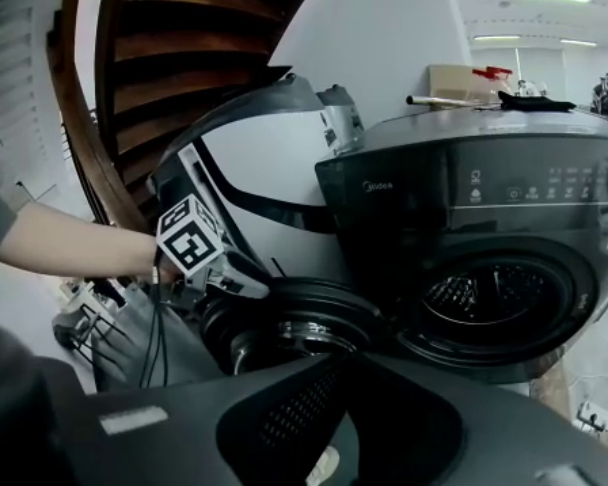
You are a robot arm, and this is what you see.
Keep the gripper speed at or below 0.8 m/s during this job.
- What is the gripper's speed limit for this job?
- The gripper's speed limit is 0.8 m/s.
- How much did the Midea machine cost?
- The photo doesn't show what the Midea machine cost, so I can't tell.
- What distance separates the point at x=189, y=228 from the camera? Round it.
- About 26 cm.
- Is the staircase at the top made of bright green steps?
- No, the steps are dark brown.
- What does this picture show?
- A wide-angle view shows dark front-loading machines with round openings, a person's arm by a cube with black and white markers, and a brown staircase behind.
